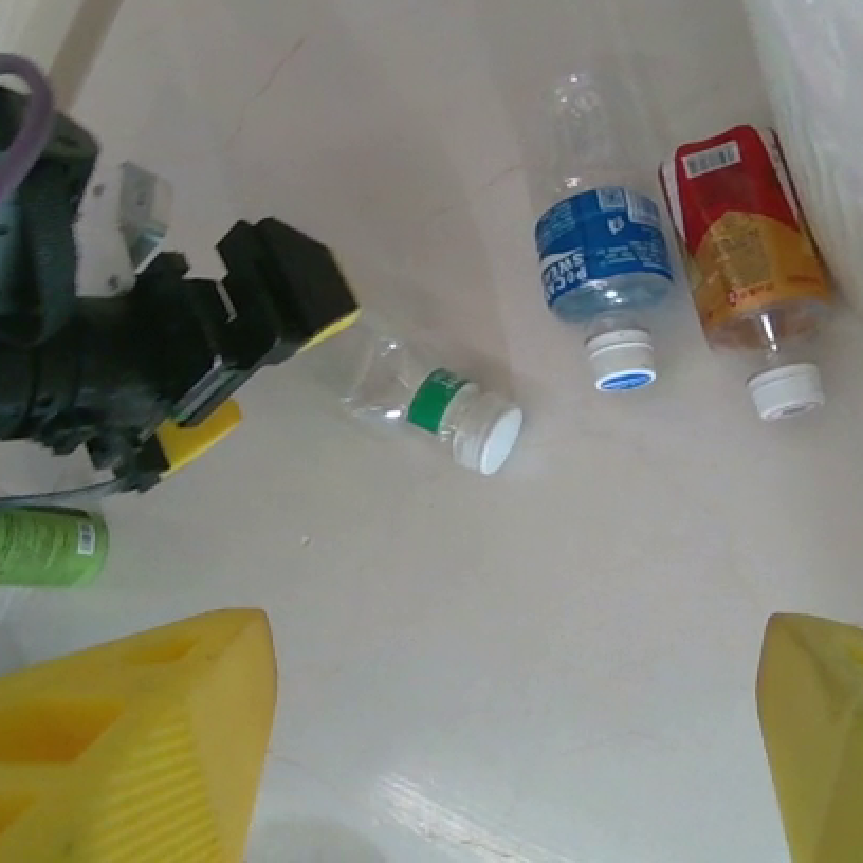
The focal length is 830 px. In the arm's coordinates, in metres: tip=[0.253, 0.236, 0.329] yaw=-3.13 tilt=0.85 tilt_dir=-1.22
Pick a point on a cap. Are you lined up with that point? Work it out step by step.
Cap: at (785, 392)
Going straight down, the gripper lands at: (760, 638)
Gap right in the image ≈ 0.022 m
Gap up in the image ≈ 0.102 m
Image right, in the arm's axes = (cos(yaw), sin(yaw)) = (cos(-3.13), sin(-3.13)) = (-1.000, -0.012)
Image up, in the arm's axes = (-sin(yaw), cos(yaw)) = (0.012, -1.000)
Move = gap right × image right + gap up × image up = 0.022 × (-1.000, -0.012) + 0.102 × (0.012, -1.000) = (-0.021, -0.102) m
Goal = tip + move = (0.253, 0.236) + (-0.021, -0.102) = (0.232, 0.134) m
Distance to move = √((-0.021)² + (-0.102)²) = 0.104 m
Lined up (within 0.02 m)? 0.104 ≥ 0.02, so no
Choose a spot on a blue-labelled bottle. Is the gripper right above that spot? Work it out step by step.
Blue-labelled bottle: at (601, 237)
Going straight down, the gripper lands at: (760, 638)
Gap right in the image ≈ -0.052 m
Gap up in the image ≈ 0.177 m
Image right, in the arm's axes = (cos(yaw), sin(yaw)) = (cos(-3.13), sin(-3.13)) = (-1.000, -0.012)
Image up, in the arm's axes = (-sin(yaw), cos(yaw)) = (0.012, -1.000)
Move = gap right × image right + gap up × image up = -0.052 × (-1.000, -0.012) + 0.177 × (0.012, -1.000) = (0.054, -0.176) m
Goal = tip + move = (0.253, 0.236) + (0.054, -0.176) = (0.307, 0.060) m
Distance to move = √(0.054² + (-0.176)²) = 0.184 m
Lined up (within 0.02 m)? 0.184 ≥ 0.02, so no
